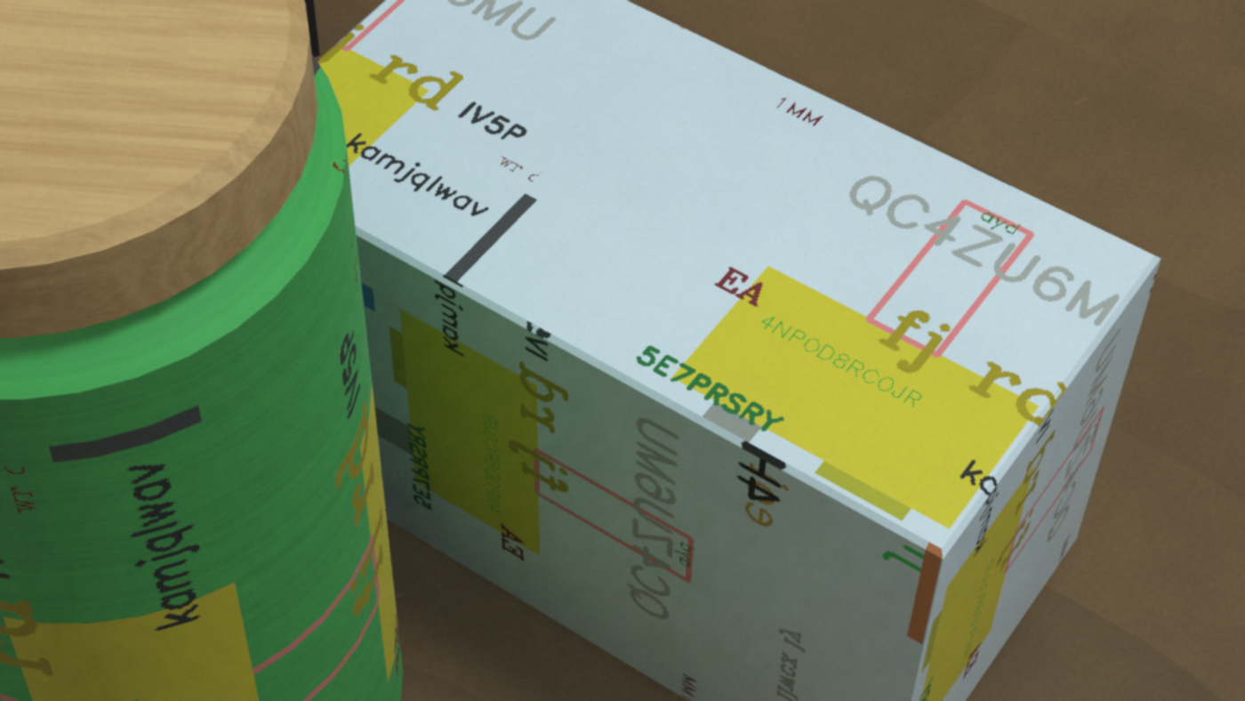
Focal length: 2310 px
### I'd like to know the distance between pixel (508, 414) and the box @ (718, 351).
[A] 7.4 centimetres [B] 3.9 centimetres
B

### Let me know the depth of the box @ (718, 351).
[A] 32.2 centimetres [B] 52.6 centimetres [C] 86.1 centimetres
A

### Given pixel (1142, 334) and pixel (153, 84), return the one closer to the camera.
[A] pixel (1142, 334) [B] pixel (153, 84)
B

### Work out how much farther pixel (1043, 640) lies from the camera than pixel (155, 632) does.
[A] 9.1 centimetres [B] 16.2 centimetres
A

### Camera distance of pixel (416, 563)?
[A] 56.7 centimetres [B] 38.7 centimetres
B

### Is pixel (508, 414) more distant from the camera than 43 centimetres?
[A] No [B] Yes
A

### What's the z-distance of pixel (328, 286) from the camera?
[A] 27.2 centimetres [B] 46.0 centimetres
A

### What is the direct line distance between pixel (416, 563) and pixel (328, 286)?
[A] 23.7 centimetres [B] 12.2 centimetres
B

